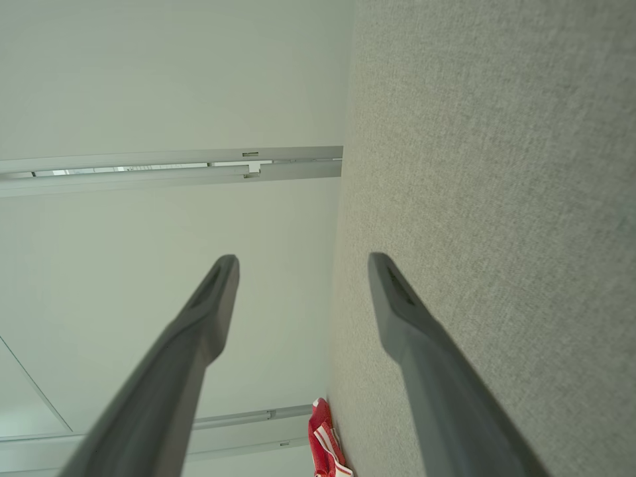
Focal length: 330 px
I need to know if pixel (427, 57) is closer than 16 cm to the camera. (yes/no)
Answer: no
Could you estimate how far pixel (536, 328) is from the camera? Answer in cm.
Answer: 14.4
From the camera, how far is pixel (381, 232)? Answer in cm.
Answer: 29.3
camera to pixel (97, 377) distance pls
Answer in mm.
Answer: 974
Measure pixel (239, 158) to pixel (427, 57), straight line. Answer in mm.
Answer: 568
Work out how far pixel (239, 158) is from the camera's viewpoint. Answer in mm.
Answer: 717
